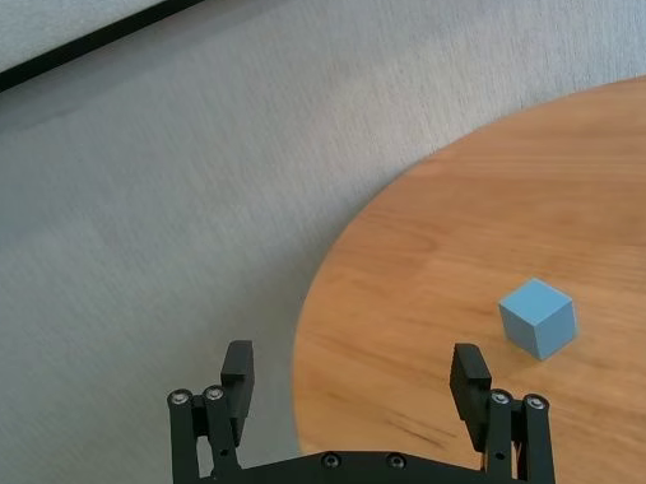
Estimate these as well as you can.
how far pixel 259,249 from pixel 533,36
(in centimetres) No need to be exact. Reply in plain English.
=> I get 38 cm.
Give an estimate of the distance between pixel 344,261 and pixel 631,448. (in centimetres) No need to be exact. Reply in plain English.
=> roughly 26 cm
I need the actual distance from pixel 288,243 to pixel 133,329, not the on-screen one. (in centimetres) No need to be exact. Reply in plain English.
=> They're about 19 cm apart.
